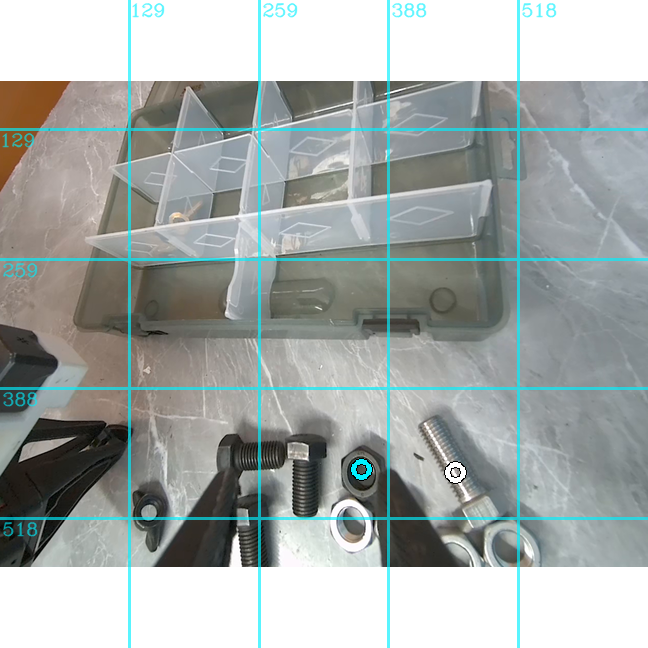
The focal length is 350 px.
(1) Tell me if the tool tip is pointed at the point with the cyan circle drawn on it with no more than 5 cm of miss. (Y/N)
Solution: N
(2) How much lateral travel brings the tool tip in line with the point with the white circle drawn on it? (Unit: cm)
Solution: The side-to-side move that centers the gripper on the point with the white circle drawn on it is 7.9 cm right.
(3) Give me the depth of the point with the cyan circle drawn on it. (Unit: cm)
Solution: The point with the cyan circle drawn on it has a depth from the camera of 20.6 cm.
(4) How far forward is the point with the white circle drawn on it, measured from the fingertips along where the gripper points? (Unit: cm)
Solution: The axial distance from the jaws to the point with the white circle drawn on it is 5.6 cm.
